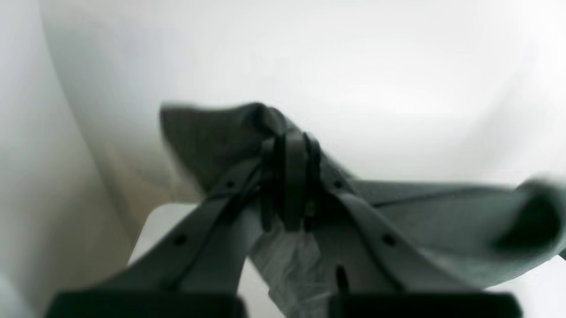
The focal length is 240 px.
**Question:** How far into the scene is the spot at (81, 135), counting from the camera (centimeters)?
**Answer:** 56.6 cm

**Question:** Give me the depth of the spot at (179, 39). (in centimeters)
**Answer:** 46.6 cm

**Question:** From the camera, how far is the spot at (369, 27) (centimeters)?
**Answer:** 46.2 cm

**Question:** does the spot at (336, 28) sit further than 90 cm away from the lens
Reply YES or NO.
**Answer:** NO

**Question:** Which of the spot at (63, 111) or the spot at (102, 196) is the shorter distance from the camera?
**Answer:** the spot at (63, 111)

